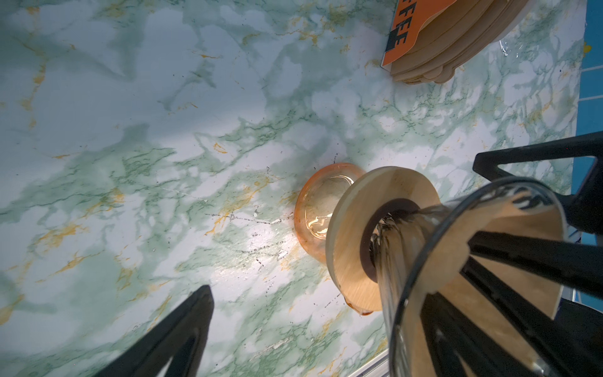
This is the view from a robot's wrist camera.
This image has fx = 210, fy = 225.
Quick check: fingertips to the orange card at column 400, row 43, along the approach axis, how far?
=> 190 millimeters
Which direction, left or right, aligns the end effector with the orange card at column 400, row 43?
=> right
